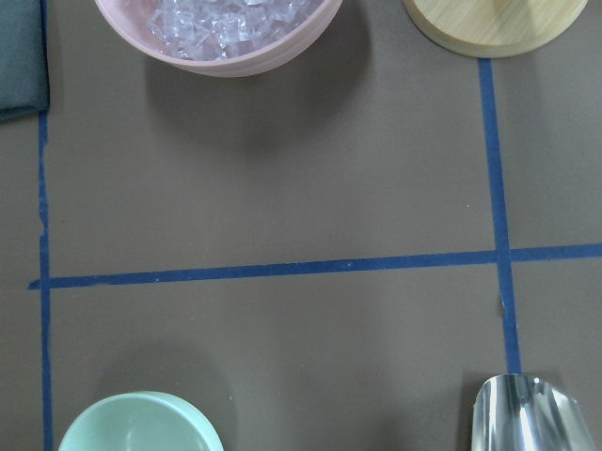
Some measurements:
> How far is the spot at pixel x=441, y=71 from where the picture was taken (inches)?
about 13.9 inches
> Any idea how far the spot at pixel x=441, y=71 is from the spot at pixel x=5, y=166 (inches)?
about 16.3 inches
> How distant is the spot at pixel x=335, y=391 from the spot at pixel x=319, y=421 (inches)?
about 1.1 inches
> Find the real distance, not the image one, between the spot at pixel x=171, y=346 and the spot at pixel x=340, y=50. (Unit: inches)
about 11.6 inches
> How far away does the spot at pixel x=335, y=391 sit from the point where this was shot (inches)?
about 13.9 inches
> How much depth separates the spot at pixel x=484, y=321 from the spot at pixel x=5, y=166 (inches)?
about 3.3 inches
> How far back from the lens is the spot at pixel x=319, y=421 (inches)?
about 13.9 inches
